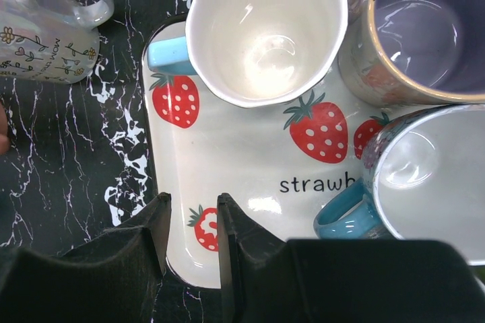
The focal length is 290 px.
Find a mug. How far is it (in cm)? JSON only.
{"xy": [257, 46], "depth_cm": 24.8}
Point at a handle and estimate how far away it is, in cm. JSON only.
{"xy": [168, 54], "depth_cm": 17.5}
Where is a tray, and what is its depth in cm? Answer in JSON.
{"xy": [227, 149], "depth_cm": 27.9}
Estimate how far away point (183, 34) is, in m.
0.266
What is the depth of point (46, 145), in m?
0.343
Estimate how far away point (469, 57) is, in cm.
19.4
